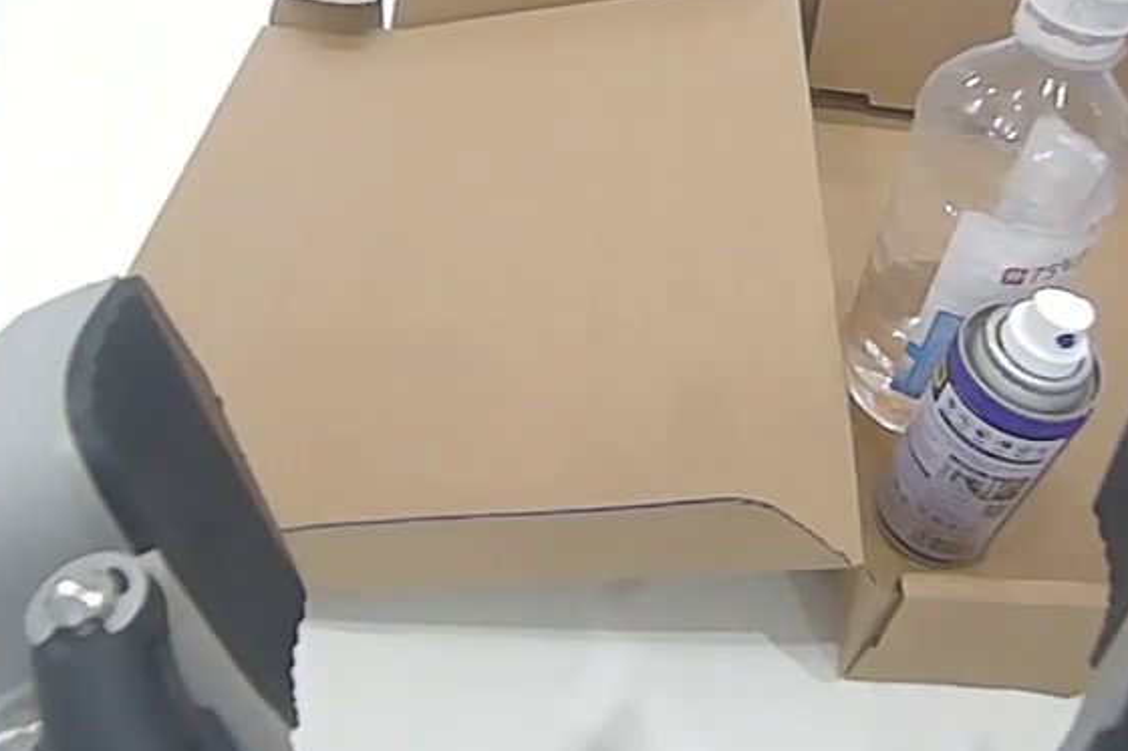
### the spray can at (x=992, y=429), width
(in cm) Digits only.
4.1

